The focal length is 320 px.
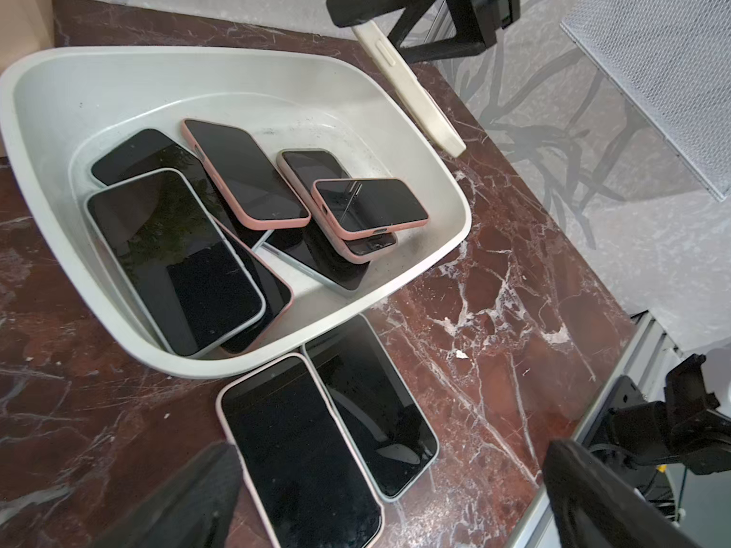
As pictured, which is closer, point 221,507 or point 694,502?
point 221,507

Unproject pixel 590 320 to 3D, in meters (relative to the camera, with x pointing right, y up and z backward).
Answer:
(0.372, -0.072, -0.501)

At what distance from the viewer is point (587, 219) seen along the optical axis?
0.63m

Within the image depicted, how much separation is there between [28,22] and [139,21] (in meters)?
0.24

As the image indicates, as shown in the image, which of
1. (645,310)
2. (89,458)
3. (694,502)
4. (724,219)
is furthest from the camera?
(645,310)

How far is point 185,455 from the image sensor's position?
236 mm

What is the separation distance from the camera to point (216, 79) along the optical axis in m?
0.34

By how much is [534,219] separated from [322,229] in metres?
0.44

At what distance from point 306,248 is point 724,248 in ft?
2.19

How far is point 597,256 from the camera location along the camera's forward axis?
62.9 centimetres

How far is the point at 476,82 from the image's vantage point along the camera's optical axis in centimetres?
72.9

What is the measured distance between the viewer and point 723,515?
15.73 inches

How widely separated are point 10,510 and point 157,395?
8.1cm

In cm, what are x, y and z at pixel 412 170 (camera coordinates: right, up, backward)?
(6.4, 12.9, -42.5)

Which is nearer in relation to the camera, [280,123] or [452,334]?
[452,334]

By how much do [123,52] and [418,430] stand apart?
395 millimetres

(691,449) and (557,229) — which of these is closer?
(691,449)

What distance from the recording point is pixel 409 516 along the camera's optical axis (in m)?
0.27

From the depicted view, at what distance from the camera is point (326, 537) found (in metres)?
0.23

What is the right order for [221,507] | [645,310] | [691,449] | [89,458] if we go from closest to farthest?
1. [221,507]
2. [89,458]
3. [691,449]
4. [645,310]

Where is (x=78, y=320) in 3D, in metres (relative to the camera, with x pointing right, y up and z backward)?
(-0.208, -0.032, -0.252)

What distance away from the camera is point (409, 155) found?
1.382 ft

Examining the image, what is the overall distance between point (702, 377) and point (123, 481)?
1.643 feet
